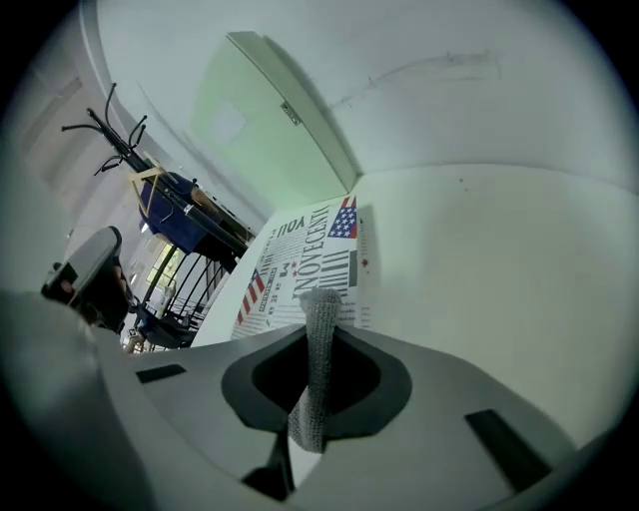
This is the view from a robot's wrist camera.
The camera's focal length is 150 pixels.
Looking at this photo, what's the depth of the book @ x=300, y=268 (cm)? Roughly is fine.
~17 cm
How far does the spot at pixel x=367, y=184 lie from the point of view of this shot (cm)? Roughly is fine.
~25 cm
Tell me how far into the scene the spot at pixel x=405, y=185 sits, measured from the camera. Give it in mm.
~197 mm
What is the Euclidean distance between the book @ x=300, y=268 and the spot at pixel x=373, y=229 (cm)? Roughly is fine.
~11 cm
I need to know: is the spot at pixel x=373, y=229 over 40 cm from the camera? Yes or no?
No
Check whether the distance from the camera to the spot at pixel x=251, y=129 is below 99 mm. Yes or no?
No
